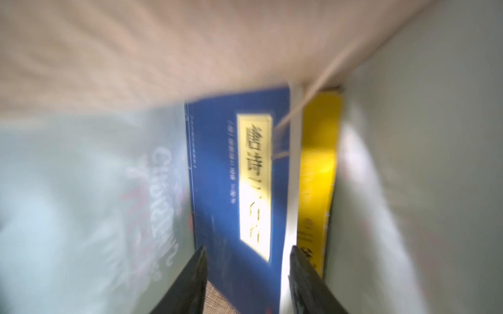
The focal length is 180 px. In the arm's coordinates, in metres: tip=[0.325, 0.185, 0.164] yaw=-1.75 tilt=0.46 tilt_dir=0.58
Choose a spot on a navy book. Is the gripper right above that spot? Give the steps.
Navy book: at (217, 177)
Spot straight below the gripper: (263, 222)
Gap right in the image ~ -0.046 m
Gap up in the image ~ 0.023 m
Image right, in the arm's axes = (cos(yaw), sin(yaw)) = (cos(-1.75), sin(-1.75)) = (-0.178, -0.984)
Image up, in the arm's axes = (-sin(yaw), cos(yaw)) = (0.984, -0.178)
Move = gap right * image right + gap up * image up = -0.046 * (-0.178, -0.984) + 0.023 * (0.984, -0.178) = (0.031, 0.041) m
New position = tip + move = (0.325, 0.185) + (0.031, 0.041) = (0.356, 0.226) m
Length of the move = sqrt(0.031**2 + 0.041**2) = 0.051 m
Lined up (within 0.02 m)? 0.051 >= 0.02, so no
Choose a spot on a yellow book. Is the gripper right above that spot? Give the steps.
Yellow book: at (318, 163)
Spot straight below the gripper: (263, 222)
Gap right in the image ~ 0.036 m
Gap up in the image ~ 0.036 m
Image right, in the arm's axes = (cos(yaw), sin(yaw)) = (cos(-1.75), sin(-1.75)) = (-0.178, -0.984)
Image up, in the arm's axes = (-sin(yaw), cos(yaw)) = (0.984, -0.178)
Move = gap right * image right + gap up * image up = 0.036 * (-0.178, -0.984) + 0.036 * (0.984, -0.178) = (0.029, -0.042) m
New position = tip + move = (0.325, 0.185) + (0.029, -0.042) = (0.354, 0.143) m
Length of the move = sqrt(0.029**2 + (-0.042)**2) = 0.051 m
Lined up (within 0.02 m)? 0.051 >= 0.02, so no
